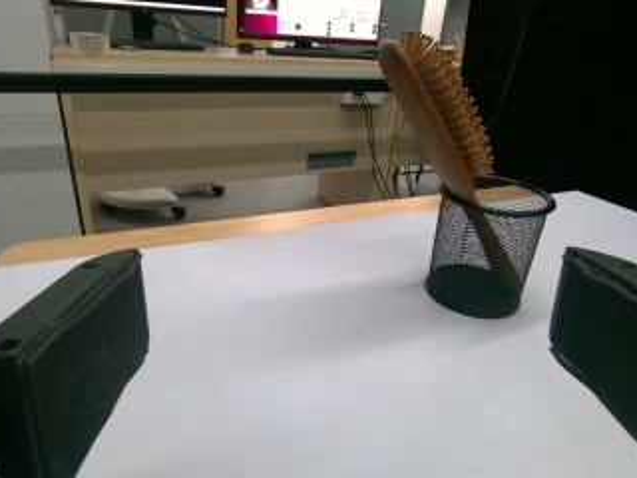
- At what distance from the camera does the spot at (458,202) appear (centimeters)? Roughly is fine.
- 34 centimeters, roughly.
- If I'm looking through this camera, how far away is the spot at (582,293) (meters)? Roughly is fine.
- That's 0.09 meters.
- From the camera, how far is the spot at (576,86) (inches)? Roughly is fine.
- It's roughly 57 inches from the lens.
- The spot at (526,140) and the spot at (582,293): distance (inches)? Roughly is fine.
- About 66 inches, straight-line.
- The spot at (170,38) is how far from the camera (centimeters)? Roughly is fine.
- Approximately 174 centimeters.
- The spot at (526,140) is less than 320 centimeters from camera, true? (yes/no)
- Yes
